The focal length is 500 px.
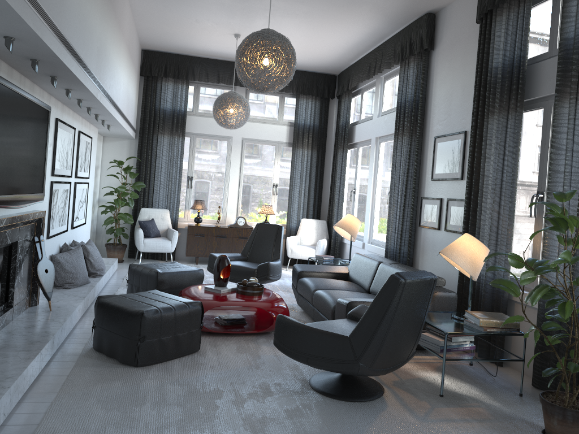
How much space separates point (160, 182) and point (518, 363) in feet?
19.1

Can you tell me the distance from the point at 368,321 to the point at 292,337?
1.64 ft

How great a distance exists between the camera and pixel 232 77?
8.11 m

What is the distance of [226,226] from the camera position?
8110 millimetres

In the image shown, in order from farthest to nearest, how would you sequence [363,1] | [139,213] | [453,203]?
[139,213] > [363,1] > [453,203]

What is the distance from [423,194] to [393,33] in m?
2.16

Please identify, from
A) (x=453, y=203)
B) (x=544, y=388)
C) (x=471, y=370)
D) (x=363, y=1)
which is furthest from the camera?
(x=363, y=1)

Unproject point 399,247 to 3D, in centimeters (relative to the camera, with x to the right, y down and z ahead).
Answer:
(124, 57, 564)

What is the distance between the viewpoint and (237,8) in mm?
5815

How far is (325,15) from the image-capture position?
581 cm

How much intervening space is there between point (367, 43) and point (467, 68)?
2194 millimetres

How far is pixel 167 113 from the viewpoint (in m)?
7.94

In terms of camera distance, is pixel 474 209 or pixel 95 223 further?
pixel 95 223

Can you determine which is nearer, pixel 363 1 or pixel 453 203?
pixel 453 203

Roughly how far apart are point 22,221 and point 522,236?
12.2 ft

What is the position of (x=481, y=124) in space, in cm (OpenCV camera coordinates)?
(166, -63, 433)

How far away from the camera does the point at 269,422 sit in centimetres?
261

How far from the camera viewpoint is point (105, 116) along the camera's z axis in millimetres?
5365

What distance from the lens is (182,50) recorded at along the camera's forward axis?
7.75 metres

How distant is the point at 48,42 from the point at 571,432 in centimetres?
338

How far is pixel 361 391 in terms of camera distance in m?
3.04

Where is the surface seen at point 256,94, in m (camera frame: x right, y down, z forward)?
(-0.55, -1.72, 8.40)
